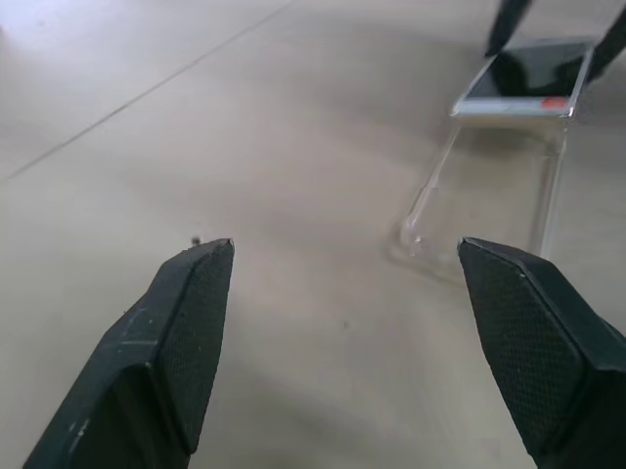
Query: What is the distance between the camera and the faint glinting shell at x=488, y=210?
Result: 17.4 cm.
Query: Looking at this photo, is the spot at x=427, y=415 or the spot at x=400, y=320 farther from where the picture was taken?
Result: The spot at x=400, y=320.
Query: Distance of the faint glinting shell at x=488, y=210 relative to the spot at x=287, y=429?
Result: 12.9 cm.
Query: Depth reading at the spot at x=389, y=198?
Result: 17.8 cm.
Query: Estimate the distance from the camera to the spot at x=393, y=172.
Result: 19.0 cm.
Query: Check which of the spot at x=287, y=429 and the spot at x=186, y=339 is farther from the camera.
Result: The spot at x=287, y=429.
